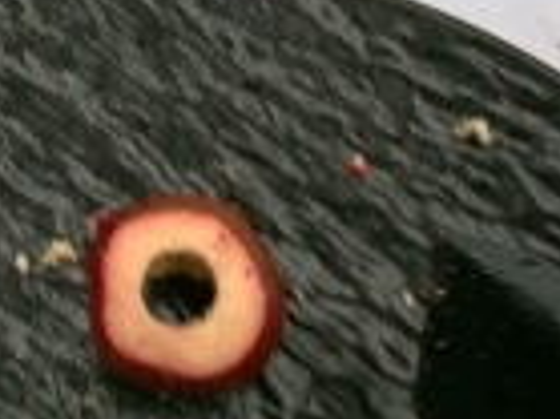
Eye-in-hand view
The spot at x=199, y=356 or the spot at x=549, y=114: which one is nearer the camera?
the spot at x=199, y=356
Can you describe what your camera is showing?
A pale ring with a red outer edge and a hole in the middle lies on a dark, rippled-looking surface scattered with a few small crumbs, with a plain black shape at the lower right.
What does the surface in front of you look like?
It is a dark grey and black surface with a rippled, slate-like pattern.
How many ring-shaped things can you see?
Just one.
